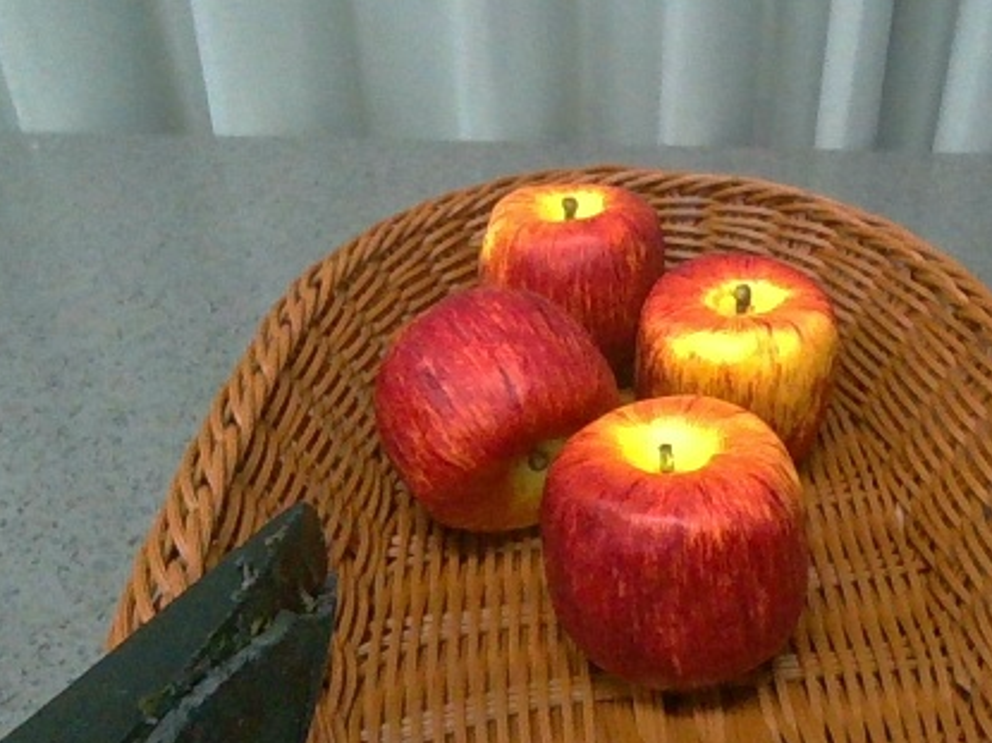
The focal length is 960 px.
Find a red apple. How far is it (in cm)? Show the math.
Location: (737, 328)
Opposite edges: (645, 303), (832, 378)
Size in pixels = √((832 - 645)² + (378 - 303)²) = 201 px
Actual size ≈ 6.2 cm
Distance from the camera = focal length · actual size / size in pixels = 960 · 6.2 / 201 = 29.6 cm
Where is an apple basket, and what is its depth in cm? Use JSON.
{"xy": [950, 717], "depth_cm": 24.1}
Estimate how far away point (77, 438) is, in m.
0.358
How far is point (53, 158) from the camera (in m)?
0.605
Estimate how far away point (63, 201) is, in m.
0.546
